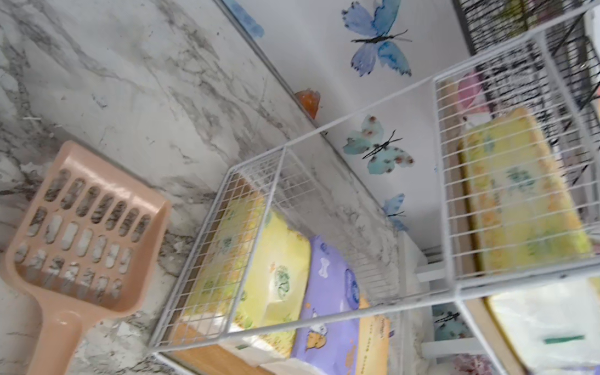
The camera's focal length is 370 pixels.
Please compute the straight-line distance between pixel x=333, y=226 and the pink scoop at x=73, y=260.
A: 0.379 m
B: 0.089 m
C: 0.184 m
A
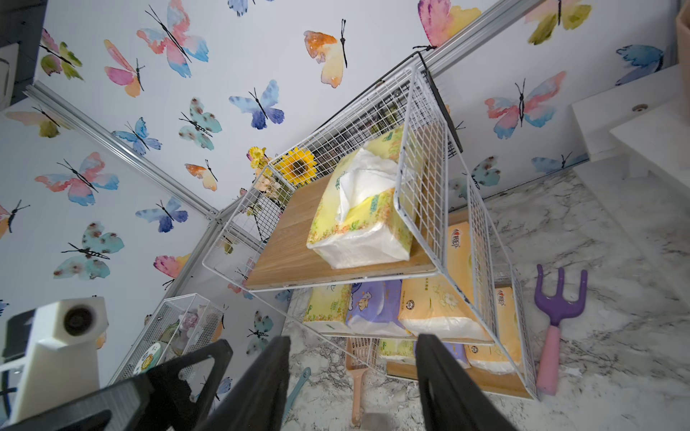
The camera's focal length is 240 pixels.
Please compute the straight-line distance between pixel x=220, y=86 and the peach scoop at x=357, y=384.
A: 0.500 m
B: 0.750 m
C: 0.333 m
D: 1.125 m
B
